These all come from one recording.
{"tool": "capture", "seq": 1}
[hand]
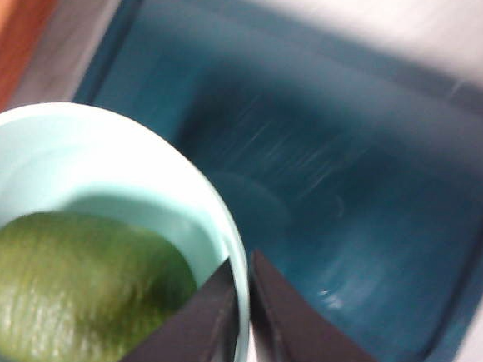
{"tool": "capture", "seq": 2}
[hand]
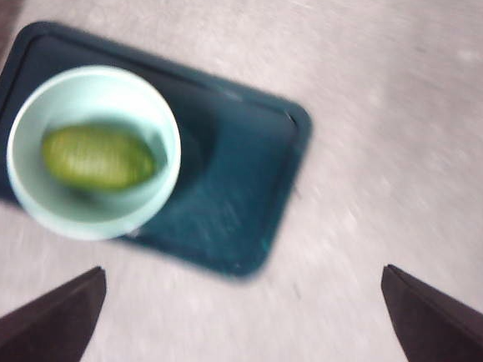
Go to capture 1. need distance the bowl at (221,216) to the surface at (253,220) The distance is about 4.8 inches.
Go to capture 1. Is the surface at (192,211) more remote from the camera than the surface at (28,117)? Yes.
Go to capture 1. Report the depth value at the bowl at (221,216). Estimated at 3.8 inches.
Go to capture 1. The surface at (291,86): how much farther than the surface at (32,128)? That's about 4.1 inches.
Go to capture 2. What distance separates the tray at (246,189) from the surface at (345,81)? roughly 5.0 inches
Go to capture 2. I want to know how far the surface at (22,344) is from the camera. It's 3.3 inches away.
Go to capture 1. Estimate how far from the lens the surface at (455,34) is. That's 8.1 inches.
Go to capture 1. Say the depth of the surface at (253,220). The camera is 8.5 inches from the surface at (253,220).
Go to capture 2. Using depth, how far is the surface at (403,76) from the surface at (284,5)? About 4.7 inches, straight-line.
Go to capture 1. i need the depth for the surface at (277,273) The camera is 4.1 inches from the surface at (277,273).
